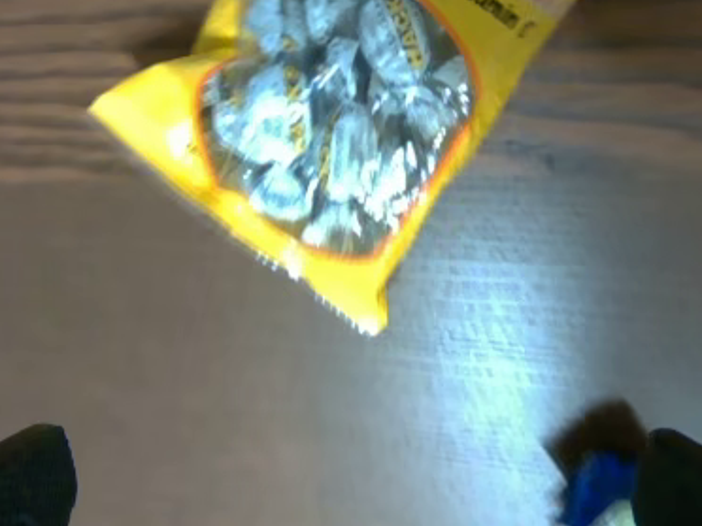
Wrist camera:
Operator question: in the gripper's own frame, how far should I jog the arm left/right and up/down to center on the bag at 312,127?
0.9 cm left and 2.7 cm up.
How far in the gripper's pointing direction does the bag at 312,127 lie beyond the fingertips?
Roughly 9.2 cm.
